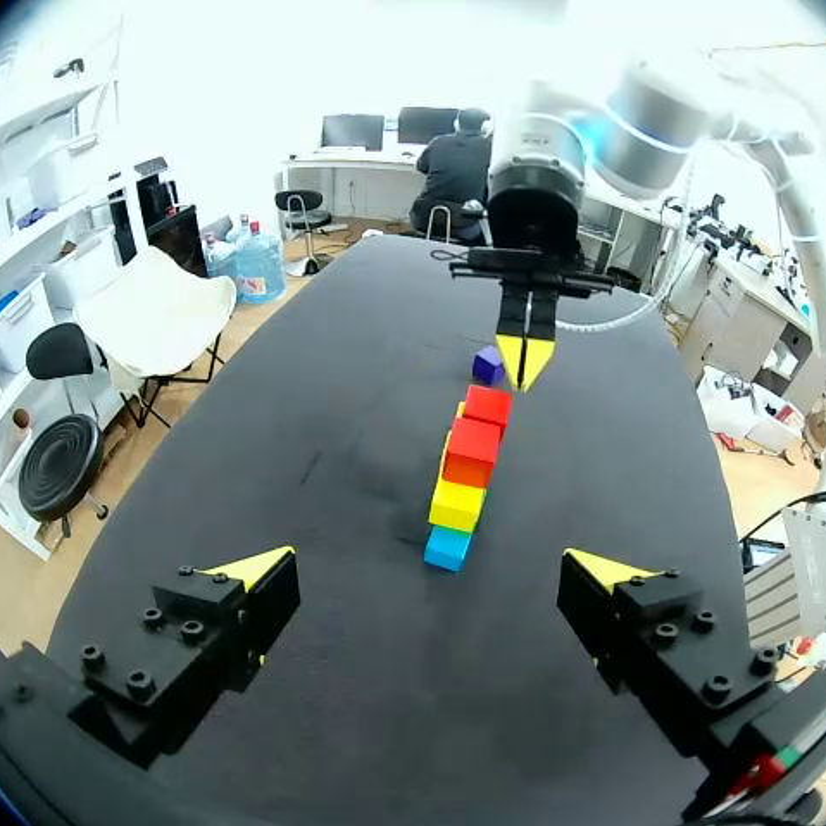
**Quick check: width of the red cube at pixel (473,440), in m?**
The real width of the red cube at pixel (473,440) is roughly 0.030 metres.

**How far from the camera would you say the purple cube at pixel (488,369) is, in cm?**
From the viewpoint of this photo, the purple cube at pixel (488,369) is 42.6 centimetres away.

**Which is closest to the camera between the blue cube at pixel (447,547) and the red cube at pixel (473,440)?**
Looking at the blue cube at pixel (447,547) and the red cube at pixel (473,440), the camera sits closer to the red cube.

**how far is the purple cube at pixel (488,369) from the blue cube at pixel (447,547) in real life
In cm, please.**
The direct distance between the blue cube at pixel (447,547) and the purple cube at pixel (488,369) works out to 23.3 centimetres.

